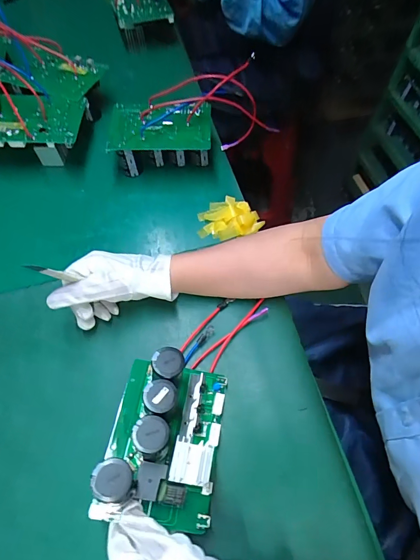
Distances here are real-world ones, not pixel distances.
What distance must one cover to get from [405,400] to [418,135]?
114.9cm

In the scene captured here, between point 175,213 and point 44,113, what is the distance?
253 mm

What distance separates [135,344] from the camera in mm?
439

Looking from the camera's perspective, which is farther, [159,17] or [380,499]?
[159,17]

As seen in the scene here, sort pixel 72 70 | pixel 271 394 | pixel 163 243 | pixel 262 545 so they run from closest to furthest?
pixel 262 545
pixel 271 394
pixel 163 243
pixel 72 70

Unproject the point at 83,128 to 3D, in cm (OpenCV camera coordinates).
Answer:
(-21.9, -26.2, 62.6)

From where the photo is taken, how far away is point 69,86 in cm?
60.0

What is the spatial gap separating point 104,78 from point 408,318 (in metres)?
0.627

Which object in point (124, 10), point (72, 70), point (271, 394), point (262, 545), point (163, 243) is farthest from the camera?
point (124, 10)

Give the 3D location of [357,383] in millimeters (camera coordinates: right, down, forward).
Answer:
(207, 146, 459)

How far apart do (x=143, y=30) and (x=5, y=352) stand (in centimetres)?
67.1

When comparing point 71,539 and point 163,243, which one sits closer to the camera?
point 71,539

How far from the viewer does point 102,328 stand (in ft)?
1.436

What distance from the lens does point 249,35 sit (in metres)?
0.804

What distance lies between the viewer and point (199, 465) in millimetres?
320

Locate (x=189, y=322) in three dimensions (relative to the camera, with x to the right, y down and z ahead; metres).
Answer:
(-0.027, 0.058, 0.451)

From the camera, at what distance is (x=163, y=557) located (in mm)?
263

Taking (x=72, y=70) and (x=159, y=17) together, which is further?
(x=159, y=17)

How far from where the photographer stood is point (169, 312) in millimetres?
452

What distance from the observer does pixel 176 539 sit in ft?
0.920

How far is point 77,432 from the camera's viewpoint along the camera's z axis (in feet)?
1.306

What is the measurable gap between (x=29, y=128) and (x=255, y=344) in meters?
0.467

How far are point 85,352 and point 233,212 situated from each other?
11.31 inches
